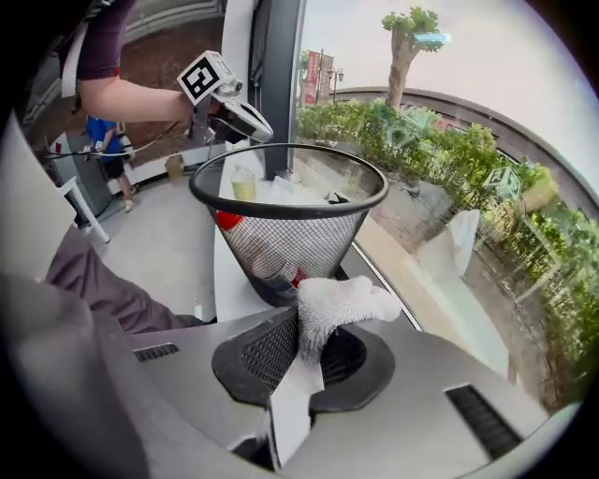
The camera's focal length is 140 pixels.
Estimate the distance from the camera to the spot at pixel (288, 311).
~0.095 m
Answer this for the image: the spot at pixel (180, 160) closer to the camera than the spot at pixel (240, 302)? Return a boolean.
false
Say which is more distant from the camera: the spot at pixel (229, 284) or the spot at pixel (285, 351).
the spot at pixel (229, 284)
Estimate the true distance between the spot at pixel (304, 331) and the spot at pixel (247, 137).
~0.308 m
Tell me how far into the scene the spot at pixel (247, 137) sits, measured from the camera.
~0.223 m
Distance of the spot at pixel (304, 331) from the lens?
~0.089 m
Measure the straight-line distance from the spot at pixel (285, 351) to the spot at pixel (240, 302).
~0.245 m
